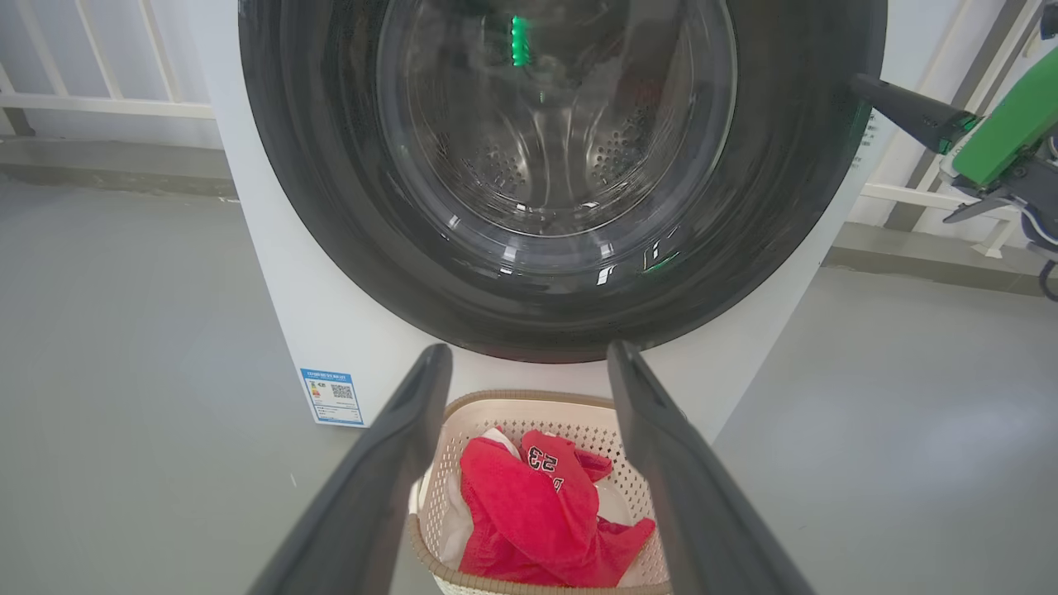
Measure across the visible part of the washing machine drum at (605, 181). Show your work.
Actual size: about 48.2 cm
Edges: (279, 181), (841, 181)
Apparent size = 841 - 279 = 562 px
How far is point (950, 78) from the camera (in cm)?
117.9
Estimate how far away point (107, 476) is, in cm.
53.2
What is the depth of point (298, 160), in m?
0.340
